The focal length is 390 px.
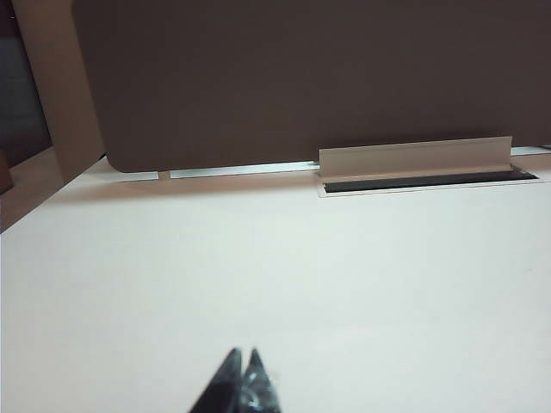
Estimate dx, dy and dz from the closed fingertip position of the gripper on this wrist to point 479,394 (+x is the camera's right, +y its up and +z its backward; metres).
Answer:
(0.157, -0.102, -0.199)

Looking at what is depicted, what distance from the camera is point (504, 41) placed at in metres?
0.74

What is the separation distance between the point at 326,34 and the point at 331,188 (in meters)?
0.28

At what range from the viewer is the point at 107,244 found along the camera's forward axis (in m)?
0.56

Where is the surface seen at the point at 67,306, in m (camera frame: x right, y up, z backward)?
(-0.235, -0.108, -0.429)

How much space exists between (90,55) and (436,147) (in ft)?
2.23

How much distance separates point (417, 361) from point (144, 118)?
0.67 m

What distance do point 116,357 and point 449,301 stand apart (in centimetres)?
32.4

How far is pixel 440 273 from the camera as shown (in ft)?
1.46

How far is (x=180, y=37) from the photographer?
0.71 m

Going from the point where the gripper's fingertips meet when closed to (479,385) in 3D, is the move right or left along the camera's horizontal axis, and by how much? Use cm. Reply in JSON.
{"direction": "right", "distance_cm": 16.0}

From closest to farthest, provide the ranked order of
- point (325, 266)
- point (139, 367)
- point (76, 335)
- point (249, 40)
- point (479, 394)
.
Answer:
point (479, 394), point (139, 367), point (76, 335), point (325, 266), point (249, 40)

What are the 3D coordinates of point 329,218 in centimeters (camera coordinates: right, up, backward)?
(7.2, -1.6, -60.1)

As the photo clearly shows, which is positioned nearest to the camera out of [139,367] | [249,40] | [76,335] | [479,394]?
[479,394]

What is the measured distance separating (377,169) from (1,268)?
0.65 m

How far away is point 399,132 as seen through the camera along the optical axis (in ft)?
2.63

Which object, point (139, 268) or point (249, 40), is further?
point (249, 40)

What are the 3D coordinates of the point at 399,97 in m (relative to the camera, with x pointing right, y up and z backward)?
(0.230, 0.216, -0.771)

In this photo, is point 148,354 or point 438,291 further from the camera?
point 438,291

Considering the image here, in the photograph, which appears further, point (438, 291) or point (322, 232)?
point (322, 232)

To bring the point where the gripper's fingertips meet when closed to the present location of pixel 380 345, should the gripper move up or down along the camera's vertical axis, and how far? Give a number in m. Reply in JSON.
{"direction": "down", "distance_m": 0.084}

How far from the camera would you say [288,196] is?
693mm

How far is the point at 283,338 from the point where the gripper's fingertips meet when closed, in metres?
0.28

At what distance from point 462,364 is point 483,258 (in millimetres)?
187

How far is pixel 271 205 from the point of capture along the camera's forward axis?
0.66 m

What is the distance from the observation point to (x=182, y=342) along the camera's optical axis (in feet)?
1.20

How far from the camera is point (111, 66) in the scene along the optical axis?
2.410ft
